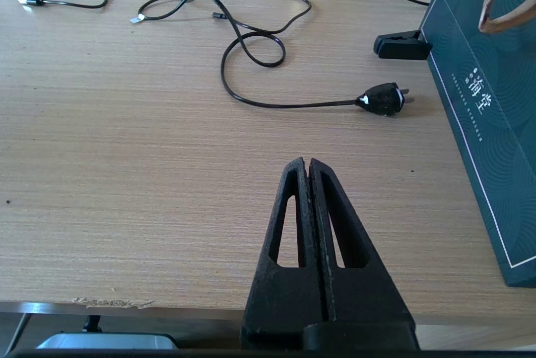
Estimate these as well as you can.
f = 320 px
**Question:** How far should the jaws open to grab the black clip at (401,46)? Use centimeters. Roughly is fine. Answer in a sentence.
**Answer:** The black clip at (401,46) measures 3 centimeters across.

**Question:** How long is the black clip at (401,46) at its longest point? Use centimeters. Roughly is fine. Answer in a sentence.
**Answer:** The maximum extent of the black clip at (401,46) is roughly 6 centimeters.

**Question:** Looking at this photo, is the black clip at (401,46) or the dark green box at (515,75) farther from where the picture was taken? Answer in a sentence.
**Answer:** Comparing the dark green box at (515,75) and the black clip at (401,46), the more distant object is the black clip.

